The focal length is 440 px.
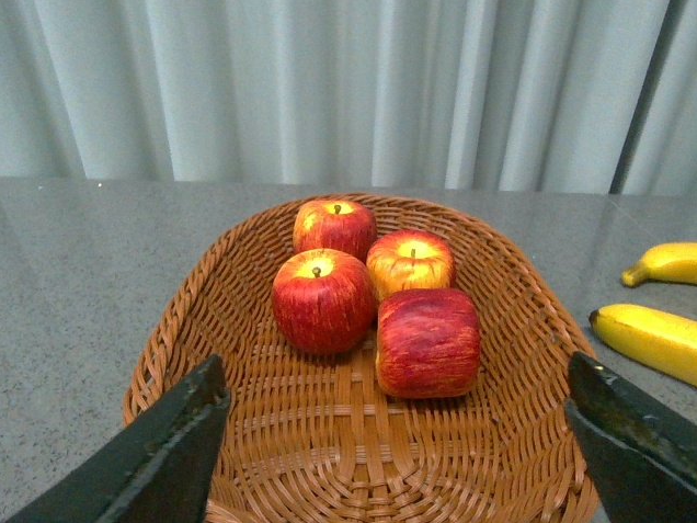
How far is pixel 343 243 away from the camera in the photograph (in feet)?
1.131

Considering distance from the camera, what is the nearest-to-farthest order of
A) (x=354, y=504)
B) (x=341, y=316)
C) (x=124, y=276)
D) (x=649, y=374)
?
(x=354, y=504) < (x=341, y=316) < (x=649, y=374) < (x=124, y=276)

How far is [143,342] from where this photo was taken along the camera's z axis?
13.28 inches

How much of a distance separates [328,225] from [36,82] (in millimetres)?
566

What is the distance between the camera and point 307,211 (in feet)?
1.182

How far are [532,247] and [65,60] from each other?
63.9 cm

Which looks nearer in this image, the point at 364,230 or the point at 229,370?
the point at 229,370

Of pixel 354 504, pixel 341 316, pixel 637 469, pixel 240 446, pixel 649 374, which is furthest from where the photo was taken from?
pixel 649 374

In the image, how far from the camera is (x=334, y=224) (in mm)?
346

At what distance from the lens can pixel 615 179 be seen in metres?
0.653

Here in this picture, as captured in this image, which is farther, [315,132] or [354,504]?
[315,132]

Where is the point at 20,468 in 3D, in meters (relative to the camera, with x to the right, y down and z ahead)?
(-0.185, 0.117, 0.243)

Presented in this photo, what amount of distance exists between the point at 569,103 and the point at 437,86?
0.620 feet

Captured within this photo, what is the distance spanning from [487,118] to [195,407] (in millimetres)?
644

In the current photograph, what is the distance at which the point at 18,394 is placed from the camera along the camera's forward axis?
0.290m

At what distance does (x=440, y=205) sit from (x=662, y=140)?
43.6 centimetres

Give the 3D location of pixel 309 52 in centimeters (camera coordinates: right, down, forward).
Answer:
(-5.2, -27.9, 58.4)

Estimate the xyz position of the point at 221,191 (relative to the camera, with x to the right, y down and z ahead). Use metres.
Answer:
(-0.181, -0.100, 0.627)

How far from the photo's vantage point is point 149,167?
691 mm

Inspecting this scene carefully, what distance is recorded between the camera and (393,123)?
0.617 meters

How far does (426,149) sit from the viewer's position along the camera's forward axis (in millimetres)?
661

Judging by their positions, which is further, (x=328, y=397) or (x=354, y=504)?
(x=328, y=397)

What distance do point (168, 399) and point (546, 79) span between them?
0.643 meters
